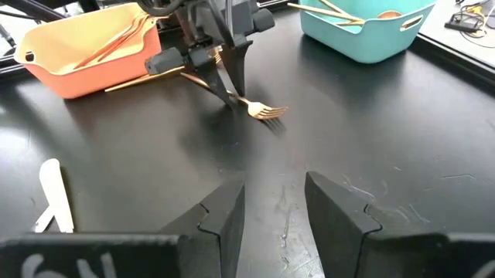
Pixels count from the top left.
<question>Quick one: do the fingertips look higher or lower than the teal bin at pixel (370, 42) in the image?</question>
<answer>lower</answer>
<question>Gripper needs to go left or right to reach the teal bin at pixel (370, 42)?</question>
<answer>right</answer>
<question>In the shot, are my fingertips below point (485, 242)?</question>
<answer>no</answer>
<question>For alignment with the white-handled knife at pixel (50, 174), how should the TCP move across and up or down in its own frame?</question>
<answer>left: 10 in and down: 3 in</answer>
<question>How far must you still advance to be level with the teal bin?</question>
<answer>12 in</answer>
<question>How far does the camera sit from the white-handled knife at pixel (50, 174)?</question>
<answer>12 in</answer>
